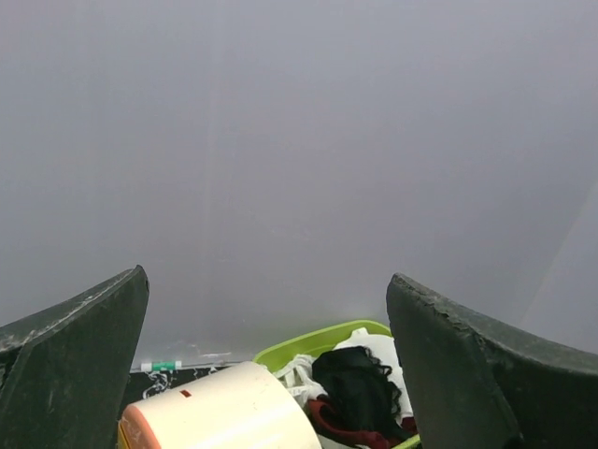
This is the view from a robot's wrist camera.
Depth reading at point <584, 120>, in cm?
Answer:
84.7 cm, roughly.
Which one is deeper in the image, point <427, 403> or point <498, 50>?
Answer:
I'd go with point <498, 50>.
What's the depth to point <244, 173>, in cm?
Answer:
Point <244, 173> sits about 69.1 cm away.
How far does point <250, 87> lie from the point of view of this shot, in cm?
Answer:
63.0 cm or so.
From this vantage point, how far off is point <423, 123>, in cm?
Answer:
The depth is 74.7 cm.
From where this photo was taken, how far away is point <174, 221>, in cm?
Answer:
69.3 cm or so.
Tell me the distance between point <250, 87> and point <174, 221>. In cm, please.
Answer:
The distance is about 26.0 cm.
